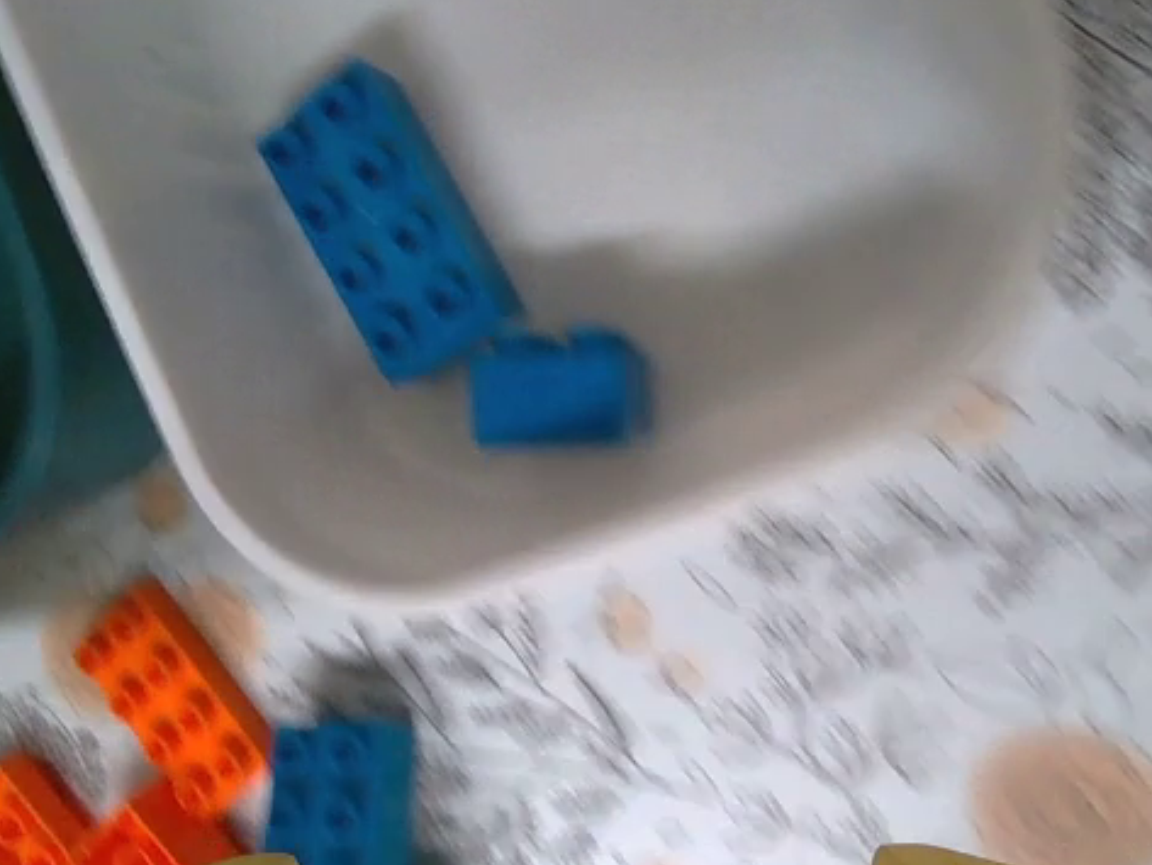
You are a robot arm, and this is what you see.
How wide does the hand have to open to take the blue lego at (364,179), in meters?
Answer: 0.034
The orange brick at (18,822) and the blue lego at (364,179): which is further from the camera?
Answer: orange brick
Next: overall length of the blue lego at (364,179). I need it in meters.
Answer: 0.065
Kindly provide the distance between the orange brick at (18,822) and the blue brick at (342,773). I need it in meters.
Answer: 0.126
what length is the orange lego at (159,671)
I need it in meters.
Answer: 0.062
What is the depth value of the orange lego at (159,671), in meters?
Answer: 0.258
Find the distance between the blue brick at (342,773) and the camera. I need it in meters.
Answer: 0.232
